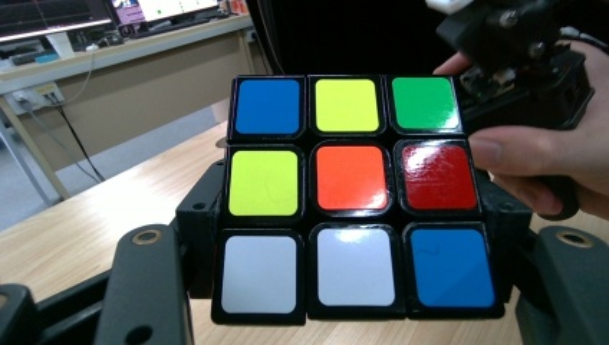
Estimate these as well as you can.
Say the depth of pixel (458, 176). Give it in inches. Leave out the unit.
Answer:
3.1
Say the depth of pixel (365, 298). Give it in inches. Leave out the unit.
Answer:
2.7
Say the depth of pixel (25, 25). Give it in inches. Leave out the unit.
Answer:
54.6
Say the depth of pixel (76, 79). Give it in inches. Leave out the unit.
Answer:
51.2
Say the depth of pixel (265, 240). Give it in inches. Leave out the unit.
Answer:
2.9
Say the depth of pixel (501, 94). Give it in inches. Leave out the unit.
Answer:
6.0
